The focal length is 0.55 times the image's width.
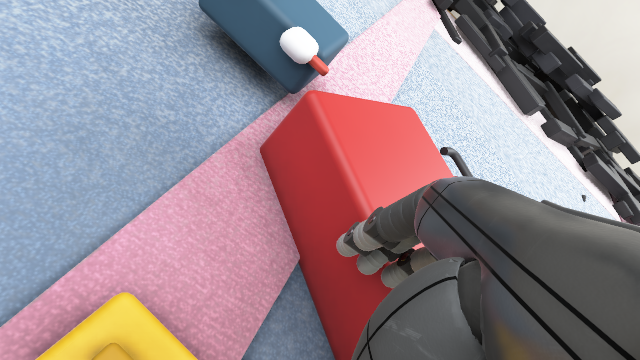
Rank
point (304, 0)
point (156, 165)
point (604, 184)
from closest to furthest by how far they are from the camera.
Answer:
point (156, 165) < point (304, 0) < point (604, 184)

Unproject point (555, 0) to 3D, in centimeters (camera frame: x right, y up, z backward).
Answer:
(92.4, 70.5, -142.1)

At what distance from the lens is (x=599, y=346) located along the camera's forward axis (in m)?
0.05

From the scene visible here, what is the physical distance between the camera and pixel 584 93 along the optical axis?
1.09m

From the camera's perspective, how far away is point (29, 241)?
0.18m

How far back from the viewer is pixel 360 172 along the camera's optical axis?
238 mm

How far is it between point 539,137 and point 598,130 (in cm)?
62.0

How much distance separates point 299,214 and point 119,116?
14.1 centimetres

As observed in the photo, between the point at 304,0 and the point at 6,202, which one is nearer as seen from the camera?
the point at 6,202

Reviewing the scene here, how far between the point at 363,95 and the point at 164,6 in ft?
0.80

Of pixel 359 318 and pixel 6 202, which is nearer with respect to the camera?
pixel 6 202

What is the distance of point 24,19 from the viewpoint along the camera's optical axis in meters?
0.24

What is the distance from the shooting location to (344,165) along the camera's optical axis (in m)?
0.24

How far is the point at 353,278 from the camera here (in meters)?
0.23

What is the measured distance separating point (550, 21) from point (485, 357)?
1792 millimetres

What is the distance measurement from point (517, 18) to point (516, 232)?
1.34 metres

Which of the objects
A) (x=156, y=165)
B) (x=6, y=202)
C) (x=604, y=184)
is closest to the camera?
(x=6, y=202)

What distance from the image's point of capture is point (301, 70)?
317 mm

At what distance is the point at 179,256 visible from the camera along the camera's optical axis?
0.706ft

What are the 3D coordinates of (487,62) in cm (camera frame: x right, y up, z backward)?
(46.9, 32.9, -101.4)

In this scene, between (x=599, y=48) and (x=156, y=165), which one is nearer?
(x=156, y=165)

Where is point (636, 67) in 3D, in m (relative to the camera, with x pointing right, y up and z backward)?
(1.259, 0.448, -1.440)

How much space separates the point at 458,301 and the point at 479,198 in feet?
0.10
